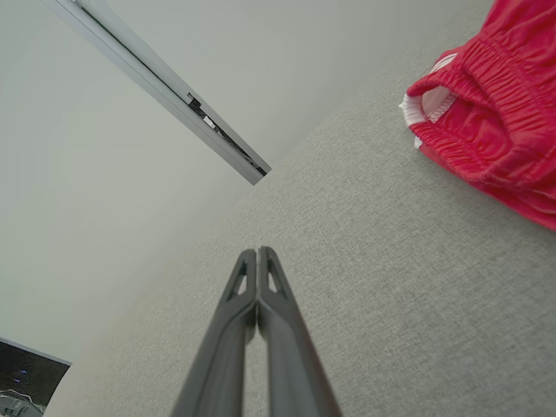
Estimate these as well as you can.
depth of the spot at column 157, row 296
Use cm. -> 40.0 cm.
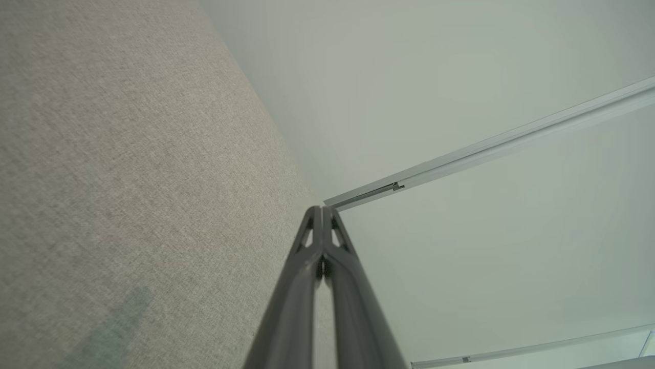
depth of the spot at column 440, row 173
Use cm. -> 73.3 cm.
